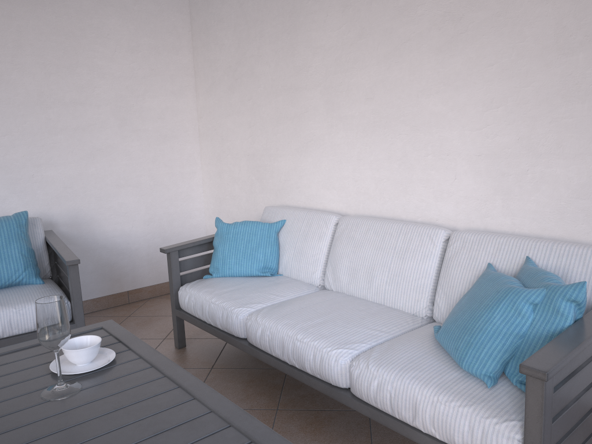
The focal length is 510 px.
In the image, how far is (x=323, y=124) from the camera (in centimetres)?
294

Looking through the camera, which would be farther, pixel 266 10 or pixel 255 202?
pixel 255 202

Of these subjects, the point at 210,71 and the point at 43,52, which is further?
the point at 210,71

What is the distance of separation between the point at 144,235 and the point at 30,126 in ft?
3.51

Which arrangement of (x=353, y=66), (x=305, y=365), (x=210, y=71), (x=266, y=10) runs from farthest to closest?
1. (x=210, y=71)
2. (x=266, y=10)
3. (x=353, y=66)
4. (x=305, y=365)

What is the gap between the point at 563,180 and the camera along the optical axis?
1957mm

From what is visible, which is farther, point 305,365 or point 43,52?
point 43,52

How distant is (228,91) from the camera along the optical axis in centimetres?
365

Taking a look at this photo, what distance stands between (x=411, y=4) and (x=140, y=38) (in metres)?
2.14

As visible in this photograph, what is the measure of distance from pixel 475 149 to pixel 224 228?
1.44 m

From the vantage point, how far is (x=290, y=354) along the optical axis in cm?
209

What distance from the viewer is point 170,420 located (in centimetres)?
133

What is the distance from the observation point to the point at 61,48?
337 cm

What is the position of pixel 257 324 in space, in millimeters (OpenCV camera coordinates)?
(-171, 456, 2277)

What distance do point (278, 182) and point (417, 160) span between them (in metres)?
1.12

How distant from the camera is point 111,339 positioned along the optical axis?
6.26ft

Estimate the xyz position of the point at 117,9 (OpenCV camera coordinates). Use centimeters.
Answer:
(-125, -148, 357)

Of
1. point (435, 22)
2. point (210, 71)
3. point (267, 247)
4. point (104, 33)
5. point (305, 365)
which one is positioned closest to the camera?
point (305, 365)

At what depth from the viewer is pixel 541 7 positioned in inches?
76.1

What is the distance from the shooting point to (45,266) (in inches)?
122

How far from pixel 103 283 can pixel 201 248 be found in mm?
1118

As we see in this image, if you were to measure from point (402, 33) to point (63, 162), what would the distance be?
2.35 meters

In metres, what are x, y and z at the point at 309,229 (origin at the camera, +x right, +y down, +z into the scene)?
(0.07, 0.04, 2.80)
